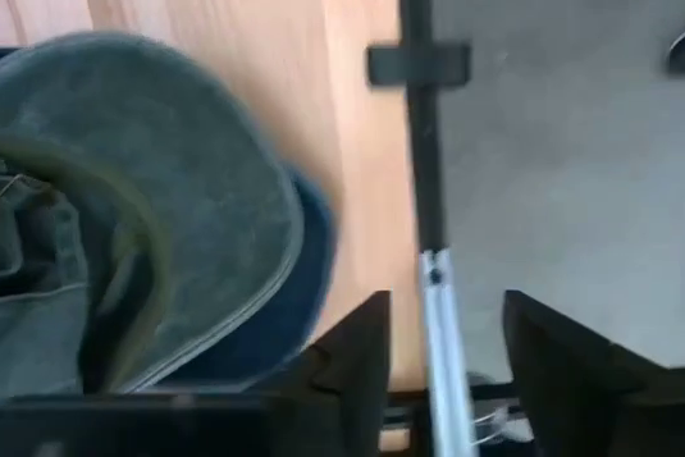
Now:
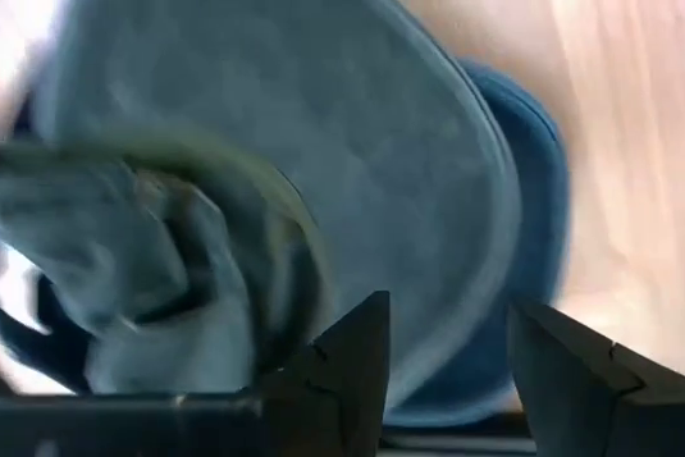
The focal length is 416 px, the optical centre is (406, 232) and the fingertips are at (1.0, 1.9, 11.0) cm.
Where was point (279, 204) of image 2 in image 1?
[134, 218]
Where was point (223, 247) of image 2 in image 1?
[76, 243]
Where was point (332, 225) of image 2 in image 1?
[181, 240]
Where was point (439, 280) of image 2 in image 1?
[250, 280]
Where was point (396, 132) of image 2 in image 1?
[237, 191]
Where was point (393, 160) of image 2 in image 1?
[231, 207]
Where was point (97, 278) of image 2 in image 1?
out of view
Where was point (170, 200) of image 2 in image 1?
[31, 195]
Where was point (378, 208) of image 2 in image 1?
[216, 233]
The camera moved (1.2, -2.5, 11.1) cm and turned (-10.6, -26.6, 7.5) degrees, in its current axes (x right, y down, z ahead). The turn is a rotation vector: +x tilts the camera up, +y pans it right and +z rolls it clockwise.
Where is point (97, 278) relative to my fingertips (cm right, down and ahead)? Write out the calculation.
In image 1: out of view, so can't triangulate
Depth by eye ≈ 17.4 cm
Right of the camera ≈ -13.1 cm
Down from the camera ≈ 2.0 cm
From the fingertips = (right, down, depth) - fingertips = (-13.1, 2.0, 17.4) - (1.0, 1.9, 11.0) = (-14.1, 0.1, 6.4) cm
Would the fingertips close on that exact spot? no
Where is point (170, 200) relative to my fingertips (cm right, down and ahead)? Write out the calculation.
In image 1: (31, 195)
Lens distortion: small
Corrected for the turn = (31, 195) rotated by (10.6, 26.6, -7.5) degrees = (282, 161)
Disparity in x = 282 - 170 = 112 px
Pixels from centre = 282 - 406 = -124 px
Depth = (focal length · move right - pixels from centre · move ahead) / disparity = (416 · 1.2 - (-124) · 11.1) / 112 = (499.2 - (-1376.4)) / 112 = 1875.6 / 112 = 16.7 cm
Right of the camera = (x - centre x) · depth / focal length = (170 - 406) · 16.7 / 416 = -9.5 cm
Down from the camera = (y - centre y) · depth / focal length = (200 - 232) · 16.7 / 416 = -1.3 cm
From the fingertips = (right, down, depth) - fingertips = (-9.5, -1.3, 16.7) - (1.0, 1.9, 11.0) = (-10.5, -3.2, 5.7) cm
Would the fingertips close on that exact spot? no
